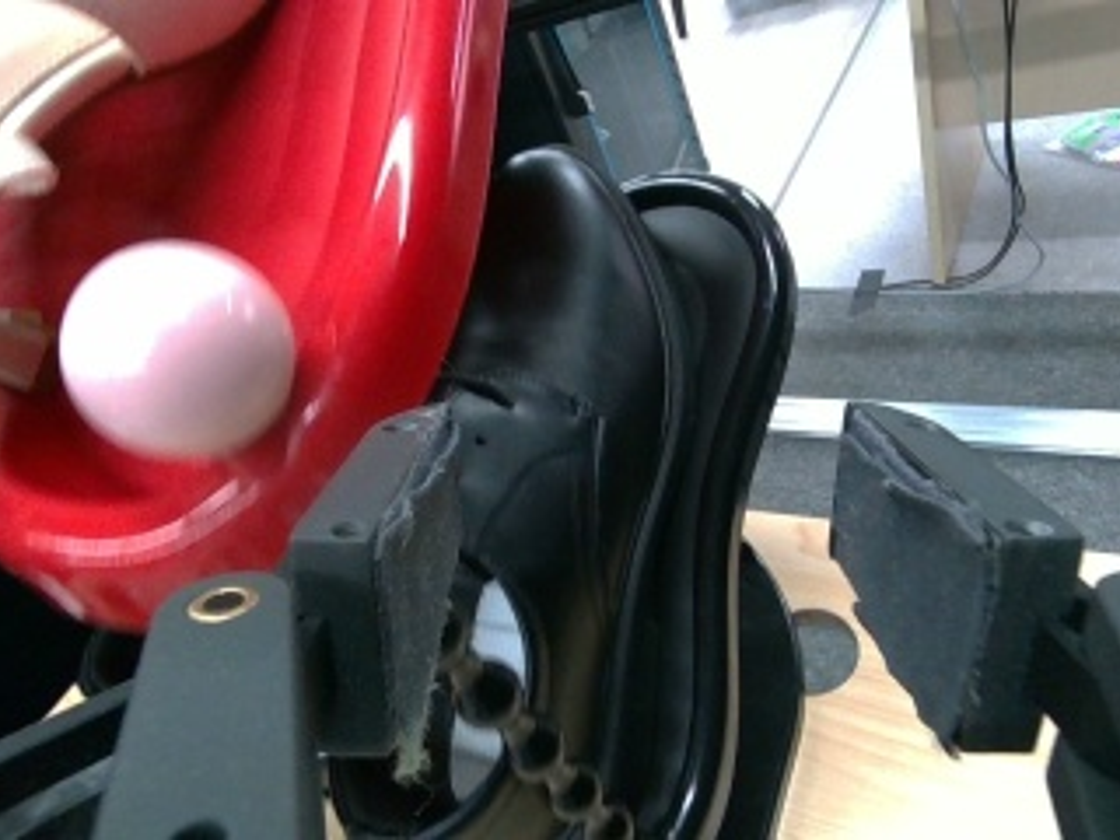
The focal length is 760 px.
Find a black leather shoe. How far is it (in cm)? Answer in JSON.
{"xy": [582, 400], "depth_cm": 26.9}
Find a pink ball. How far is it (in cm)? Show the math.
Pixel: (176, 344)
Edges: (178, 239), (178, 460)
Apparent size = 460 - 239 = 221 px
Physical size: about 3.3 cm
Depth = focal length * physical size / apparent size = 760 * 3.3 / 221 = 11.3 cm
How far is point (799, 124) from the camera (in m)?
2.15
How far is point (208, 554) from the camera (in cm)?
12.6
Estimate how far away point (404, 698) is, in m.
0.07
